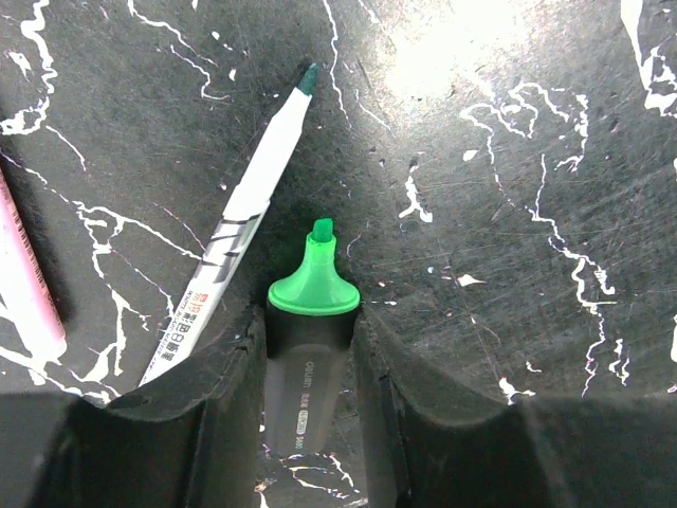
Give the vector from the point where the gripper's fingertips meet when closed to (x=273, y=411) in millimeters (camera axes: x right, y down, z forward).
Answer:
(-13, 36, 9)

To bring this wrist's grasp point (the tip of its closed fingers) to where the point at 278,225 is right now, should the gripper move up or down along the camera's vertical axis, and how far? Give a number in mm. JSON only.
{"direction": "up", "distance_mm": 27}

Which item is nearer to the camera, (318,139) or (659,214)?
(318,139)

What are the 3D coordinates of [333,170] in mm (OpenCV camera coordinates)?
(-1, -23, 125)

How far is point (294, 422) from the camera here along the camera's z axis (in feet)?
0.52

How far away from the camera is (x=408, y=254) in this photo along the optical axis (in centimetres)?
14.2

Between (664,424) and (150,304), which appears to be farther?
(150,304)

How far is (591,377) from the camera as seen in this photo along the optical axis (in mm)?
182

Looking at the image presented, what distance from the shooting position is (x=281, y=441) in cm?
16.8

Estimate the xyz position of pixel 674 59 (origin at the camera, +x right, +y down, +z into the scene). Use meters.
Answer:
(0.085, -0.049, 0.120)

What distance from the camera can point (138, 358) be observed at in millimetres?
152

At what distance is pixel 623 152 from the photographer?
0.433 ft

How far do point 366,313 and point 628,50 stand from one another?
0.10m

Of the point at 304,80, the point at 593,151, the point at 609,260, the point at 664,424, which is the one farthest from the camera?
the point at 609,260

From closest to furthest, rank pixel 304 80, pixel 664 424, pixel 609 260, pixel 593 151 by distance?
pixel 664 424
pixel 304 80
pixel 593 151
pixel 609 260

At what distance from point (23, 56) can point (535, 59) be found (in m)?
0.12

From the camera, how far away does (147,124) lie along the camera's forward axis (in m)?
0.11

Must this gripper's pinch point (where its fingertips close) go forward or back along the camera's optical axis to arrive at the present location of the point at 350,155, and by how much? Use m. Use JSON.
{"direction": "back", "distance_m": 0.026}

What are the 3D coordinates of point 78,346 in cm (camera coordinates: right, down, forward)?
(-8.6, 3.1, 14.7)

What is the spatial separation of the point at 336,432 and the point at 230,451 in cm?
12.3

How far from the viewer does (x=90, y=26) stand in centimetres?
10.0

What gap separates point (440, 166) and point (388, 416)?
0.08m

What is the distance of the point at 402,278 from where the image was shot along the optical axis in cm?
14.7

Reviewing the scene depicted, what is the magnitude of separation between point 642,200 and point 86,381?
0.19 metres

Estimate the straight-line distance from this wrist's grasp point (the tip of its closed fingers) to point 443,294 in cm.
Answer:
4.4

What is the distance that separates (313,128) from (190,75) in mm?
32

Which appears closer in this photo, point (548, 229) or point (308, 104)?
point (308, 104)
